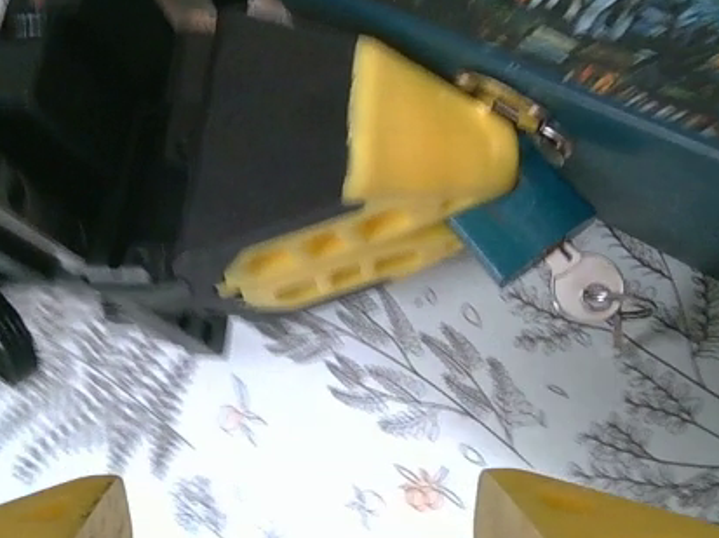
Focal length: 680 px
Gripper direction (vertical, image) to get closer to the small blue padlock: up.
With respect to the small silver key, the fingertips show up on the left side of the frame.
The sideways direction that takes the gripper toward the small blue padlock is right.
